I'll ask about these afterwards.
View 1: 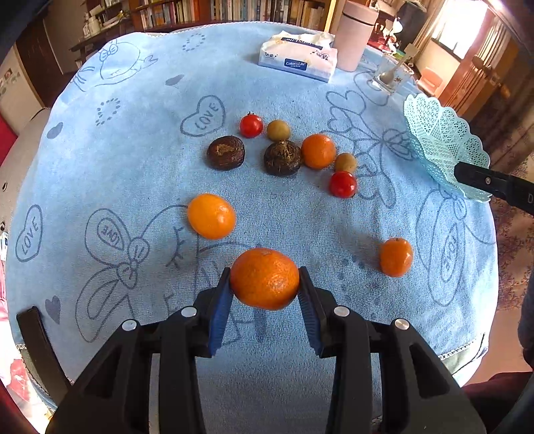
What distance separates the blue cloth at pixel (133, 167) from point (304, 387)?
Around 28.9cm
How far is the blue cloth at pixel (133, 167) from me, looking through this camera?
Around 20.0cm
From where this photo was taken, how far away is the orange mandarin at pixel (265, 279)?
Around 9.4cm
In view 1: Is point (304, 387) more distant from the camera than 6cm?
Yes
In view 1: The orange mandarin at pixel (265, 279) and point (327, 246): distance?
Around 11.2cm
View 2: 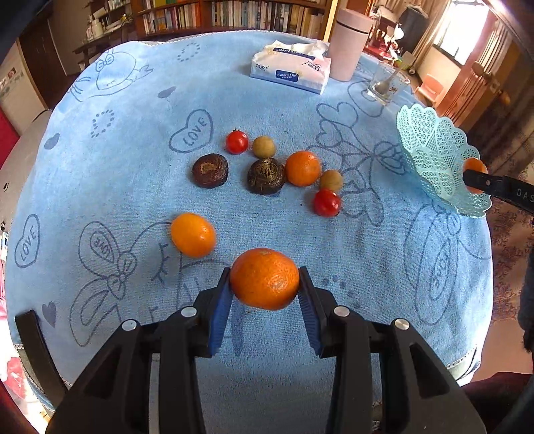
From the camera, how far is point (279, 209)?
Around 20.9cm
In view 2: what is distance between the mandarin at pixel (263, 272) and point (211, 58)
Around 42.7cm
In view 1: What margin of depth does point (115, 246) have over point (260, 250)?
Around 6.2cm
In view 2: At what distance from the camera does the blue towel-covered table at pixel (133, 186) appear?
Around 20.3cm
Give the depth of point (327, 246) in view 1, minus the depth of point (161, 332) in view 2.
12.2cm
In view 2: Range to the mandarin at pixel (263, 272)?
Around 9.5cm
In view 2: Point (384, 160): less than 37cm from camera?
Yes
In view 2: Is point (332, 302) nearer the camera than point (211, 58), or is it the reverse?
Point (332, 302)
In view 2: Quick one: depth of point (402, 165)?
Around 25.1cm
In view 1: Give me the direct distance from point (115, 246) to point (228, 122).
Around 19.4cm
